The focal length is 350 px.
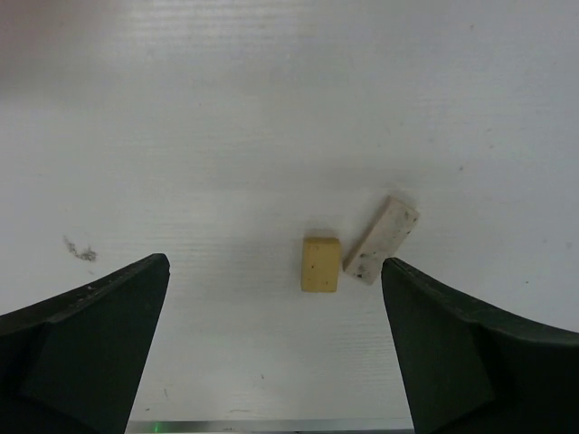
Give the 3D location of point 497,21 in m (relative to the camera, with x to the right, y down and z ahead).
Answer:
(0.109, -0.104, 0.180)

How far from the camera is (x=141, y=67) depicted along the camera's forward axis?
0.604 feet

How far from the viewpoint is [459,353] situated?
3.25 inches

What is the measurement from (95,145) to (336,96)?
0.137 meters

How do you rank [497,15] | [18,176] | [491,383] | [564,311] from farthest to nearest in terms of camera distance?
[564,311], [18,176], [497,15], [491,383]

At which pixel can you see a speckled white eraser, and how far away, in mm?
(381,240), 209 mm

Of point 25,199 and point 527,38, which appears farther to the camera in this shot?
point 25,199

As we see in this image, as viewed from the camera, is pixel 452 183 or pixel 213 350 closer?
pixel 452 183

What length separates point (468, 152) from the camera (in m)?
0.202

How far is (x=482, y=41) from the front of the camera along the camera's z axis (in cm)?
18.3

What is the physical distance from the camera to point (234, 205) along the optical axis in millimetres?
210

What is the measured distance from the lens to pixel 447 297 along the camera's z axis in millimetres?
96

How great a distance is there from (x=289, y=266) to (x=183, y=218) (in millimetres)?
71

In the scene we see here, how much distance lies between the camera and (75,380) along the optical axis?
0.086 meters

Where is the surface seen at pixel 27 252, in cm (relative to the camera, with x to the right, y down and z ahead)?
(-16.1, 1.9, 21.7)

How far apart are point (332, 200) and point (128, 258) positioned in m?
0.131

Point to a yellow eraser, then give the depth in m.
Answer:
(320, 264), 0.211 m

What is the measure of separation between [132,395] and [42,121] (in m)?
0.159

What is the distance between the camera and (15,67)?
183 millimetres
